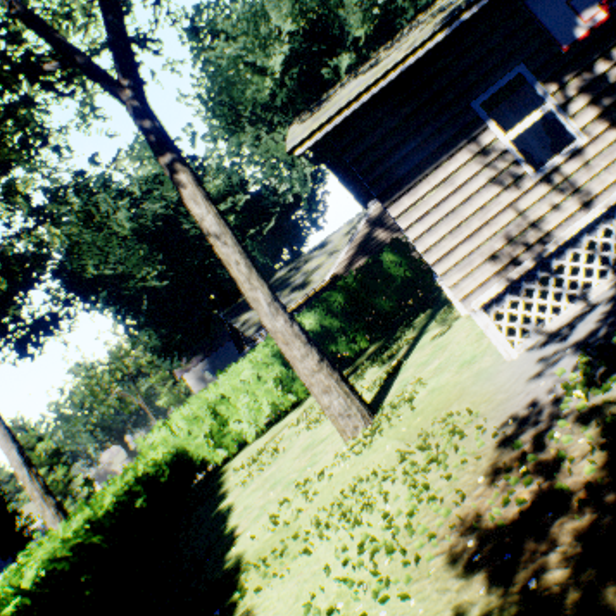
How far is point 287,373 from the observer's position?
75.1 ft

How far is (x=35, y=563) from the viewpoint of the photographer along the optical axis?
23.6ft

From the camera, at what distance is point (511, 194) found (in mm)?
8300

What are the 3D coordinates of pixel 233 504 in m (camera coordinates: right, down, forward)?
(-1.79, 4.79, 14.94)

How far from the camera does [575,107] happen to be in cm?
796

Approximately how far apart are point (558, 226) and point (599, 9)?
3.31 metres

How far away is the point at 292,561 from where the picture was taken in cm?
817

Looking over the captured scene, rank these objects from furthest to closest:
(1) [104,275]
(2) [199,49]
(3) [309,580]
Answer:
1. (1) [104,275]
2. (2) [199,49]
3. (3) [309,580]

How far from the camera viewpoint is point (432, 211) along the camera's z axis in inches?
337

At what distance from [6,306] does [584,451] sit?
47357 millimetres

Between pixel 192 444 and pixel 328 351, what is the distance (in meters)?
6.44

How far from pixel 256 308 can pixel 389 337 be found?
11174mm

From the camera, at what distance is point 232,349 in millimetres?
71956

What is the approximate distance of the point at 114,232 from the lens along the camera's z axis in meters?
48.0

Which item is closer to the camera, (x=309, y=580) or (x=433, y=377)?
(x=309, y=580)

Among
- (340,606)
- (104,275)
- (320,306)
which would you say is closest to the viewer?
(340,606)

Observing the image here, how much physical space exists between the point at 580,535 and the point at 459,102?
6417 millimetres

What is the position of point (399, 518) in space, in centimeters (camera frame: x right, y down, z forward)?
(108, 237, 675)

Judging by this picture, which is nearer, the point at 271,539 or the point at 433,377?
the point at 271,539

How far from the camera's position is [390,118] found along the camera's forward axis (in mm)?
8499

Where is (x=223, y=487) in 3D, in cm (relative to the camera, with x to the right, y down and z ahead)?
(-259, 550, 1879)

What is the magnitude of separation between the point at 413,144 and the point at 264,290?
4845 mm

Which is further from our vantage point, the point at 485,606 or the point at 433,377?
the point at 433,377
